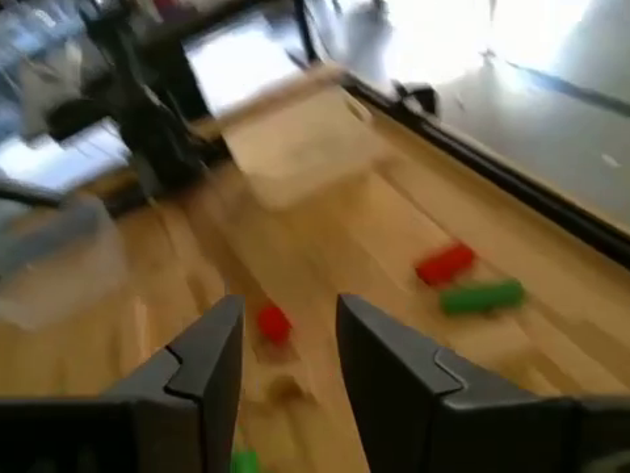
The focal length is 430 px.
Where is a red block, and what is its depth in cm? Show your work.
Location: (436, 270)
Edges: (420, 278), (473, 252)
Apparent size = √((473 − 420)² + (278 − 252)²) = 59 px
Real size ≈ 6.3 cm
Distance from the camera = focal length × real size / apparent size = 430 × 6.3 / 59 = 45.9 cm
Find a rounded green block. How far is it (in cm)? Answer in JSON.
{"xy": [479, 297], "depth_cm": 42.3}
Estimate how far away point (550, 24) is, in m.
2.305
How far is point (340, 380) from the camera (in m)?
0.424
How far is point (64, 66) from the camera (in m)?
1.264
